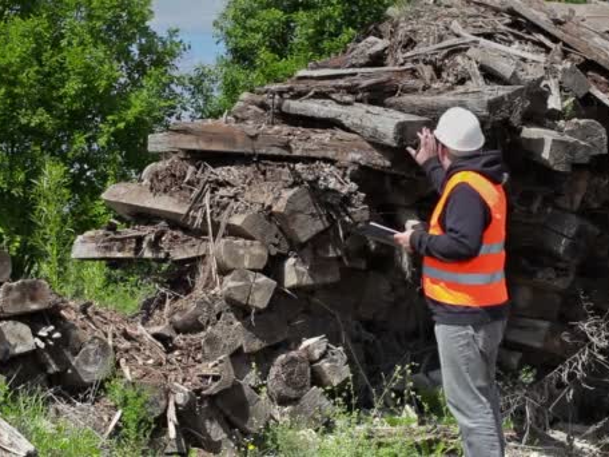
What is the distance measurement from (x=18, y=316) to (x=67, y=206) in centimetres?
605

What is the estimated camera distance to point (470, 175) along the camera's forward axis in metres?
5.59

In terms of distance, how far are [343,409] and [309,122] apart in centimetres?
193

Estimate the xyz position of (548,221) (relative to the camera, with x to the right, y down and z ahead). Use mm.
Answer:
(1685, -51, 7686)

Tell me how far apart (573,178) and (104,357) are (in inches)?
134

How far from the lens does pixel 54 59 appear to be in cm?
1247

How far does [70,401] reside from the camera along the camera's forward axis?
258 inches

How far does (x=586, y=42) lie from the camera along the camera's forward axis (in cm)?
796

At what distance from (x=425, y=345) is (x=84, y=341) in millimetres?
2584

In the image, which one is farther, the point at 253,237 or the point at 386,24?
the point at 386,24

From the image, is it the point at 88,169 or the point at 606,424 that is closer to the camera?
the point at 606,424

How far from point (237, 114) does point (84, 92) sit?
16.8ft

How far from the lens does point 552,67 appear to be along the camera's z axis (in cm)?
761

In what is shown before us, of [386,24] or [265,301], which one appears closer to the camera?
[265,301]

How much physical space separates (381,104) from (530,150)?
3.50 feet

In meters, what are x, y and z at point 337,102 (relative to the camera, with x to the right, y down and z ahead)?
(0.22, -0.84, 7.41)

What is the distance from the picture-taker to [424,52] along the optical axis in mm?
8107

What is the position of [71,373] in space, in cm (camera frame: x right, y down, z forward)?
(-136, 85, 655)

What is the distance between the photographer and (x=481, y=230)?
5478 millimetres

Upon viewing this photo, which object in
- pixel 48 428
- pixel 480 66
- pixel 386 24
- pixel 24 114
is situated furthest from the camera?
pixel 24 114

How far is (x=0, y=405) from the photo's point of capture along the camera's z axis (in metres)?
6.09

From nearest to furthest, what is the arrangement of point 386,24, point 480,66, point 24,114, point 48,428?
point 48,428
point 480,66
point 386,24
point 24,114

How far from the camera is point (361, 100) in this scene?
24.5ft
